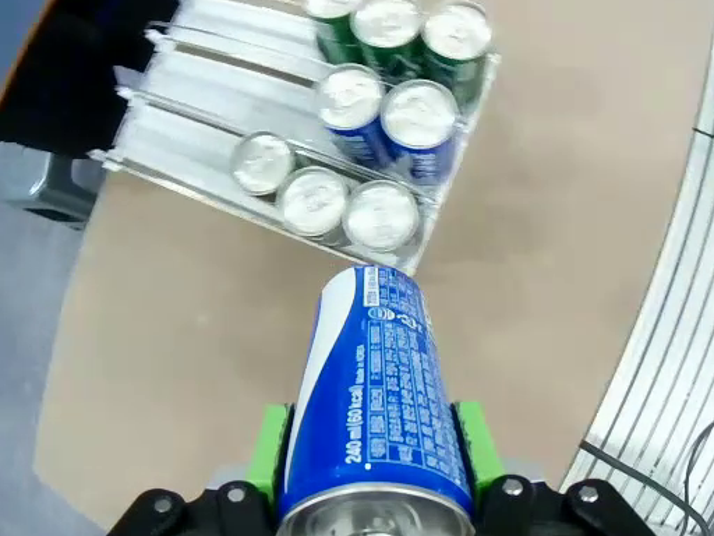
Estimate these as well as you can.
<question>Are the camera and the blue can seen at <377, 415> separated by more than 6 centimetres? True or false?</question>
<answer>True.</answer>
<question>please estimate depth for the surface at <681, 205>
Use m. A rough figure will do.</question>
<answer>It's 0.55 metres away.</answer>
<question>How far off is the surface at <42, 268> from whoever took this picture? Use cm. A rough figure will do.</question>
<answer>Somewhere near 158 centimetres.</answer>
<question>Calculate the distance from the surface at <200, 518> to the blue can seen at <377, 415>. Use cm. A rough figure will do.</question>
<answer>Somewhere around 5 centimetres.</answer>
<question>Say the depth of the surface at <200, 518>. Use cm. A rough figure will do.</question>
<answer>Roughly 10 centimetres from the viewpoint.</answer>
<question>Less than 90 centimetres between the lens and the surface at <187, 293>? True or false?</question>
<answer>True.</answer>
